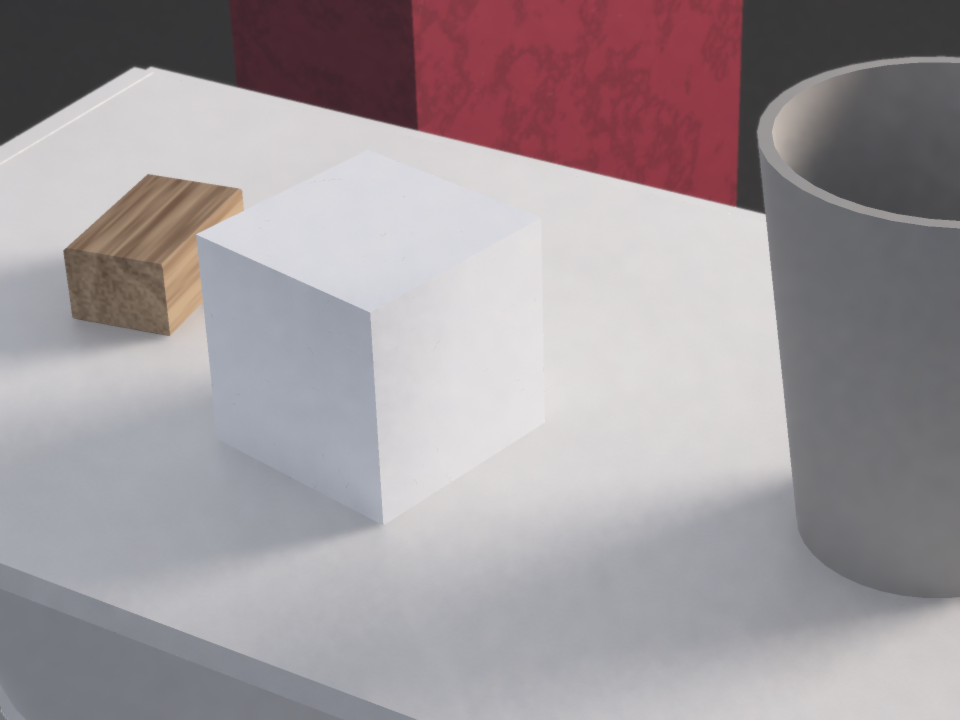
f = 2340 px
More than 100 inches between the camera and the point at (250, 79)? no
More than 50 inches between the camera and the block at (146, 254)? no
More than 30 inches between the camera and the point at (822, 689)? no
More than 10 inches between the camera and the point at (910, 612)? yes
